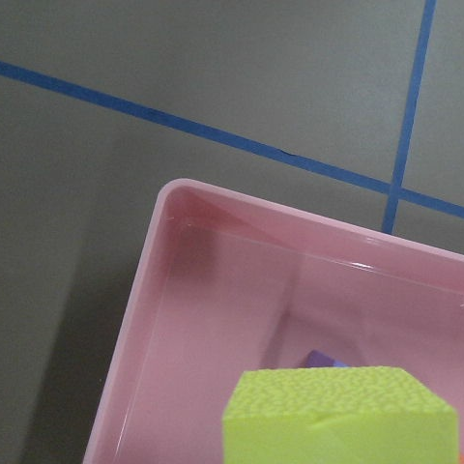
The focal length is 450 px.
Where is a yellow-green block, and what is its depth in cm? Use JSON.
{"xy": [324, 415], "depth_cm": 10.5}
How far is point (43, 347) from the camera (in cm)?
30.9
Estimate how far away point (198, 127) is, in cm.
35.0
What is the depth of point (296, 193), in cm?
36.2
